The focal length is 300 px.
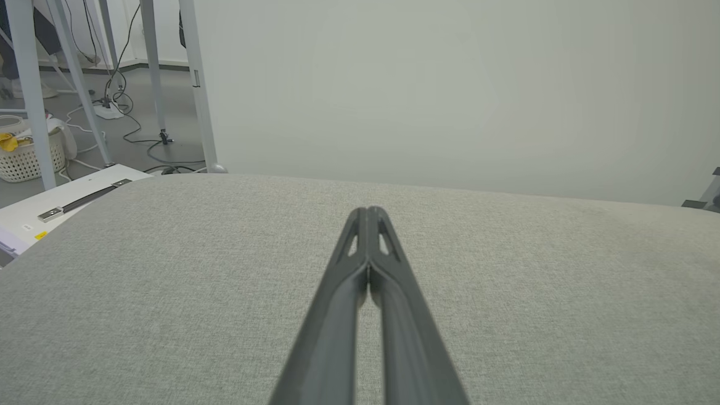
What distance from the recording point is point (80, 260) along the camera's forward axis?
25.8 cm

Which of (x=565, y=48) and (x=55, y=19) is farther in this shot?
(x=55, y=19)

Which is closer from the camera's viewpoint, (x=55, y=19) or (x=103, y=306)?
(x=103, y=306)

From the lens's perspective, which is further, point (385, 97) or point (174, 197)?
point (385, 97)

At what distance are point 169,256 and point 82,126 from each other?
1.485 m

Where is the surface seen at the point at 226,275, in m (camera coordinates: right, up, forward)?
(-0.113, -0.062, 0.253)

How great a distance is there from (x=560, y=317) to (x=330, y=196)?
0.263m

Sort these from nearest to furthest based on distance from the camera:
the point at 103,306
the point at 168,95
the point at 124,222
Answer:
1. the point at 103,306
2. the point at 124,222
3. the point at 168,95

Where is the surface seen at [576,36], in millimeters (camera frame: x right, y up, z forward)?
(366, 281, 491)

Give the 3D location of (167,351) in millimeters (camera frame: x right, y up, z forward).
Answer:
(-128, -99, 195)

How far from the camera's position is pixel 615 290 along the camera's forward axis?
0.279 meters

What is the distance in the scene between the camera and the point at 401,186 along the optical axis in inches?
16.86

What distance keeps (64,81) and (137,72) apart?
23.91 inches

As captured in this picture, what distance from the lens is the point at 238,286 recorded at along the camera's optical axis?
0.244m

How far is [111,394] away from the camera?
17.0 cm

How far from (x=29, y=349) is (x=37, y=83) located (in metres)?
0.837

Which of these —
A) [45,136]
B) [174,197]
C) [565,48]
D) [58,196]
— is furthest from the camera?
[45,136]

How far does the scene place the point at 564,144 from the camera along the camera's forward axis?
59.3cm

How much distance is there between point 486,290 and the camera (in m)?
0.266

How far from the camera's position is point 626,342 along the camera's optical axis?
0.231 metres

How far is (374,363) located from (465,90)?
50.3cm

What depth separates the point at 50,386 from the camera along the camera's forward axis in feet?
0.552

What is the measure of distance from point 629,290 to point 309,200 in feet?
1.122
